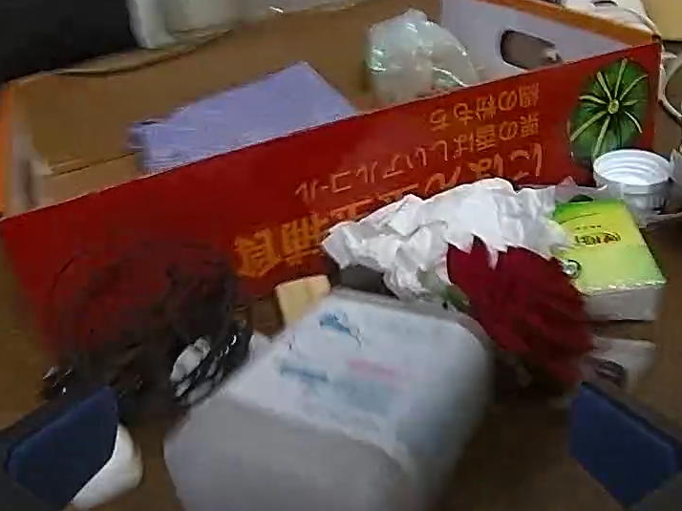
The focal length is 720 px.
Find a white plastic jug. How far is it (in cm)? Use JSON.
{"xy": [340, 432], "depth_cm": 16.9}
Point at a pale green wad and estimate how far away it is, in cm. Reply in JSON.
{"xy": [416, 50], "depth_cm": 45.7}
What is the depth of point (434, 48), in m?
0.46
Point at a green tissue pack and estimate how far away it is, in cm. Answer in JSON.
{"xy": [607, 255], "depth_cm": 26.4}
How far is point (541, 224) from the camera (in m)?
0.26
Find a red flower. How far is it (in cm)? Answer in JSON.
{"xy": [517, 308], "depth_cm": 21.5}
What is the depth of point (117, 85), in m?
0.46
